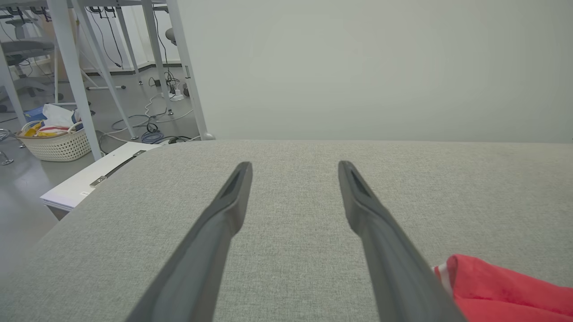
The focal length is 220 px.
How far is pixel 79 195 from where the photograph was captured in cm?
59.3

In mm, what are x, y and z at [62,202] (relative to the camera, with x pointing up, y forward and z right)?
(-135, 574, -616)

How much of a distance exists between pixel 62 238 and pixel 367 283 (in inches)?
14.18

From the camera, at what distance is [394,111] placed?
0.616 m

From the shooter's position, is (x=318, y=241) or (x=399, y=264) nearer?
(x=399, y=264)

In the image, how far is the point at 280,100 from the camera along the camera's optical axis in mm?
635

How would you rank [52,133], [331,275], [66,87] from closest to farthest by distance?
[331,275] < [52,133] < [66,87]

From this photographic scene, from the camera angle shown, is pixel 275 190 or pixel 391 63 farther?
pixel 391 63

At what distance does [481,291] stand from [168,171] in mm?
411

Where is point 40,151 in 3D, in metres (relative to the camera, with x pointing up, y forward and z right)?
(0.011, 1.012, -1.205)

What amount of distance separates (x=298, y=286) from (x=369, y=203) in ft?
0.514

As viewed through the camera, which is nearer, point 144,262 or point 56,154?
point 144,262

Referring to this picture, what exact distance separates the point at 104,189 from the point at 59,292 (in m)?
0.180

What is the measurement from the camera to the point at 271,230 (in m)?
0.247

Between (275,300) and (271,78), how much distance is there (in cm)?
53.4

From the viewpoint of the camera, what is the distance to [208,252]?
6.4 centimetres

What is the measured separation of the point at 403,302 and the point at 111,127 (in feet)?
5.943

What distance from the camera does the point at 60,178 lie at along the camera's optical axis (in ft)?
3.062

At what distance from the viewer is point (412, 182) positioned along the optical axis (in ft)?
1.001

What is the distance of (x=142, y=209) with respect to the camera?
287 mm

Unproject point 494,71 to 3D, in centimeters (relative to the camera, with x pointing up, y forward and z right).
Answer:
(20.9, 53.1, 53.2)

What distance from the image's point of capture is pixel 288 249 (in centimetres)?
22.7

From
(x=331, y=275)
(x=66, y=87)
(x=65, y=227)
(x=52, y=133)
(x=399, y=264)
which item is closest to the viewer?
(x=399, y=264)
